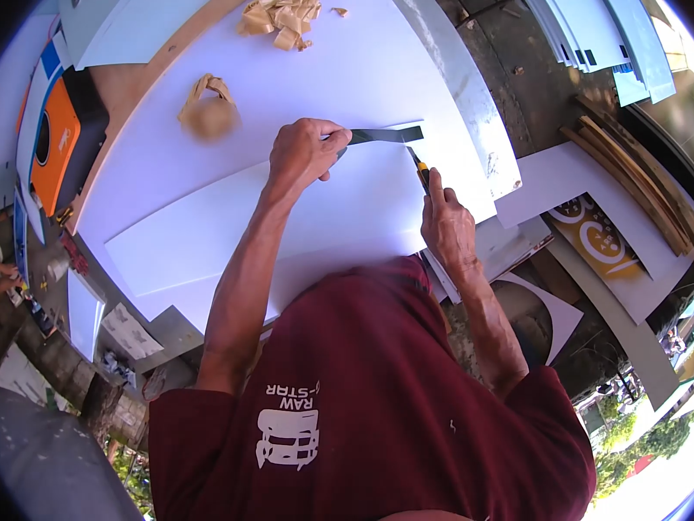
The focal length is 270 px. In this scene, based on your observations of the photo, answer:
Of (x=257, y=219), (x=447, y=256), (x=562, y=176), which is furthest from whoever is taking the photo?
(x=562, y=176)

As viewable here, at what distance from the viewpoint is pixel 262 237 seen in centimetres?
28.6

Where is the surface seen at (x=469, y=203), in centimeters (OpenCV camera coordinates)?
(23.2, -11.0, 46.2)

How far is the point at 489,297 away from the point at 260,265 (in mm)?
322

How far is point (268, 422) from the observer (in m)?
0.20

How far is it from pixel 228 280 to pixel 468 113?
1.504 ft

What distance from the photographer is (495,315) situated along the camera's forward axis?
349 mm

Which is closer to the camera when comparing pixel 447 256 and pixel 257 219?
pixel 257 219

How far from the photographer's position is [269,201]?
0.28m

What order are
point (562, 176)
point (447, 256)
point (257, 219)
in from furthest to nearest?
point (562, 176) → point (447, 256) → point (257, 219)

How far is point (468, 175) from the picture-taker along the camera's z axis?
438 mm

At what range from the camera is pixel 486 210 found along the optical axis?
0.47 meters

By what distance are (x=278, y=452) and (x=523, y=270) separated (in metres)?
1.18

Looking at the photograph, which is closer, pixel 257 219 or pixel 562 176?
pixel 257 219

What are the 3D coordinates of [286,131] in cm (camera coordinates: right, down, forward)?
(-7.5, -16.0, 29.8)

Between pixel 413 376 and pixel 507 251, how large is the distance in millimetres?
1084

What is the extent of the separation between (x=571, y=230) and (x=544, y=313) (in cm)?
41.7

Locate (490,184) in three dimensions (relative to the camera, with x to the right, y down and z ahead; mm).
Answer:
(277, -150, 448)

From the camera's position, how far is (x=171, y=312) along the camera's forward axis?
66.4 centimetres

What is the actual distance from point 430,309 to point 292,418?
27.5cm

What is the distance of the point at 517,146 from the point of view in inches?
40.05

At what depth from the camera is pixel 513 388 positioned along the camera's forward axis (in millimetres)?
290
